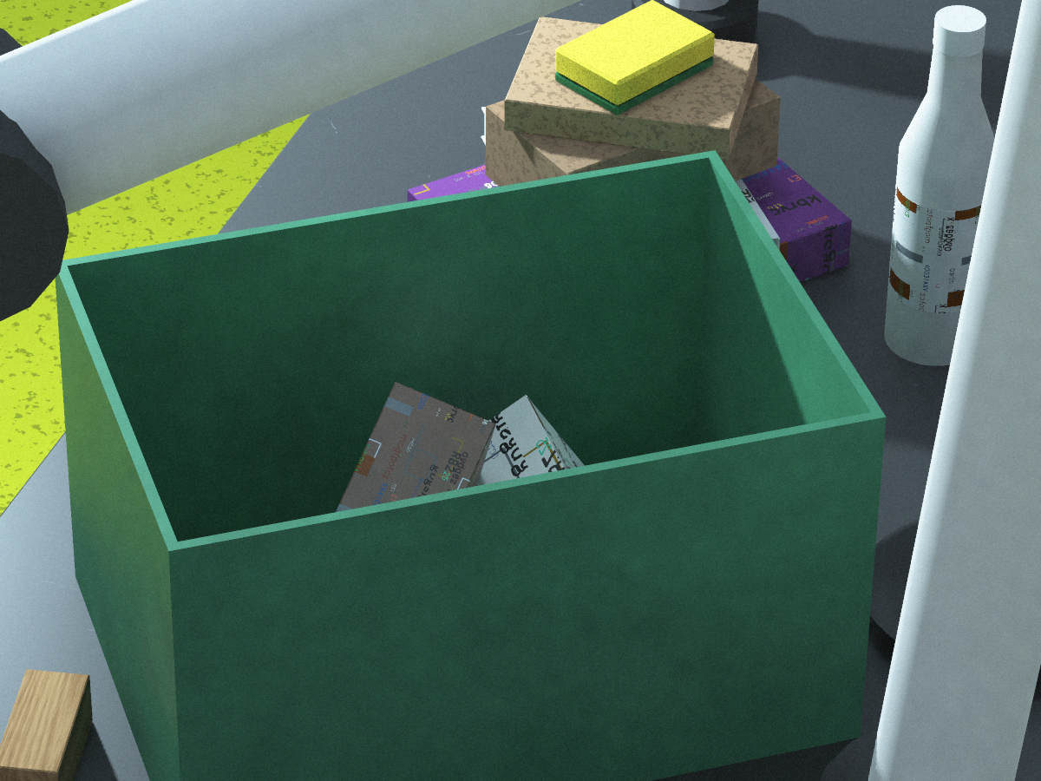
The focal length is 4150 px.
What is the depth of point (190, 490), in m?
2.357
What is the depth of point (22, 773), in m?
2.195
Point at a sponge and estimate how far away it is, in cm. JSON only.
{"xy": [634, 56], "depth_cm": 253.2}
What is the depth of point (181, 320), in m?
2.286
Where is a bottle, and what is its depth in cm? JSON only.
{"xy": [939, 194], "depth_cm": 247.3}
